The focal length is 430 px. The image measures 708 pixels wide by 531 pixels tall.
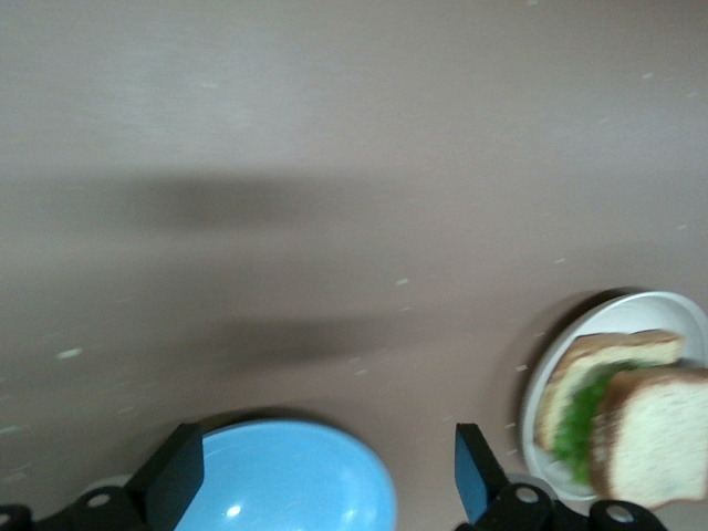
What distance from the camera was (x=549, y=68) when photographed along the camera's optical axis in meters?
0.29

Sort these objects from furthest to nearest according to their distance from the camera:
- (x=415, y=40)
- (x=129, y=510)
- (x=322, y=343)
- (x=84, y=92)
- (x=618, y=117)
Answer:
(x=618, y=117), (x=322, y=343), (x=415, y=40), (x=84, y=92), (x=129, y=510)

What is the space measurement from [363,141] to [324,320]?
120mm

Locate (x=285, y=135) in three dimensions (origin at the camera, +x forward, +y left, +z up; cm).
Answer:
(25.4, 4.3, 8.0)

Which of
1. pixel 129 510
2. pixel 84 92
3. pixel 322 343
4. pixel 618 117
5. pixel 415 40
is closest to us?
pixel 129 510

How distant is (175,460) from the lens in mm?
128

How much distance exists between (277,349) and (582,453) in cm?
26.5

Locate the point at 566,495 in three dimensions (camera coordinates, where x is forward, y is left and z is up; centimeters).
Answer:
(38.9, -19.2, -20.6)

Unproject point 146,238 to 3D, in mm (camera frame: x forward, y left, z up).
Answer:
(247, 122, 18)

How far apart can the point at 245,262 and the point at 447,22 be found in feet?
0.64

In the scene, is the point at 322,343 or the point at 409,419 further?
the point at 409,419

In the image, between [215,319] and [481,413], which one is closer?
[215,319]

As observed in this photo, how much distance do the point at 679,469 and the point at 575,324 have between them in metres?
0.14

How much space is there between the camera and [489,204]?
1.006 feet

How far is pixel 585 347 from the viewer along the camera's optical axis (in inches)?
13.60

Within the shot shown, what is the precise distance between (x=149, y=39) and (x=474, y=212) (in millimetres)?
223

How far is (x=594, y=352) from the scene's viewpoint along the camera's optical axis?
13.66 inches

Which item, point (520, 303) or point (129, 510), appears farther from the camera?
point (520, 303)

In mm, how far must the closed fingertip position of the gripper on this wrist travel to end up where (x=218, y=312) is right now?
136

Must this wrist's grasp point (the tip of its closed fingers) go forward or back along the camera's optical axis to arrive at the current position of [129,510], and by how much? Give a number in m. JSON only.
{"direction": "back", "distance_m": 0.065}

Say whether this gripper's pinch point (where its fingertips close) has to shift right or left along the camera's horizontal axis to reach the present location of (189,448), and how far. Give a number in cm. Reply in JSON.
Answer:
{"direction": "left", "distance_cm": 4.4}

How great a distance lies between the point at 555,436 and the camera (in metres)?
0.35

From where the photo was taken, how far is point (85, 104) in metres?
0.22

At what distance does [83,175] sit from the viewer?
22.9 cm

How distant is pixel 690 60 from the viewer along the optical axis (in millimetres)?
325

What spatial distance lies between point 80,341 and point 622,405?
0.37 metres

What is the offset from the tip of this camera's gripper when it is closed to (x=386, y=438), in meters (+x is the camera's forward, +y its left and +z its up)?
(0.170, -0.033, -0.069)
